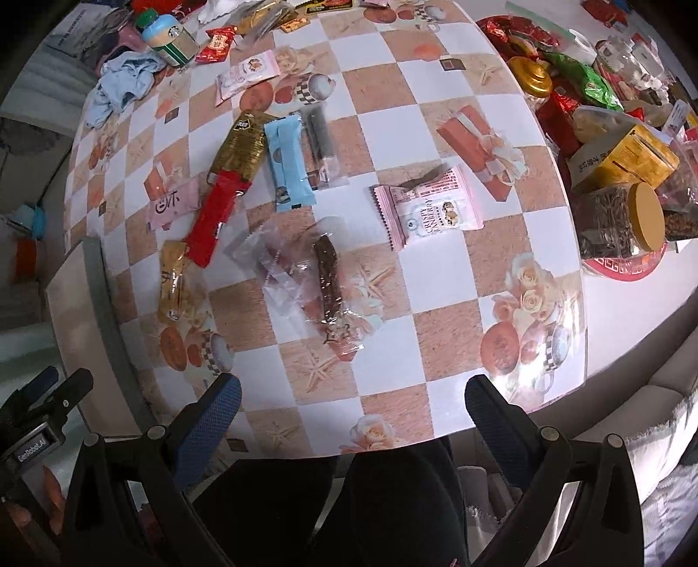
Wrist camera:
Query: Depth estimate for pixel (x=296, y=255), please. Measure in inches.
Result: Approx. 7.8 inches
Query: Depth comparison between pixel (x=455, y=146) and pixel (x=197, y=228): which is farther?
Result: Pixel (x=197, y=228)
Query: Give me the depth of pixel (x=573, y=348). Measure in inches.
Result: Approx. 7.0 inches
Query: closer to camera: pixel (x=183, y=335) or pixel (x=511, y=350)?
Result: Pixel (x=511, y=350)
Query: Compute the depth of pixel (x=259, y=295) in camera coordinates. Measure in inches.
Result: Approx. 8.0 inches
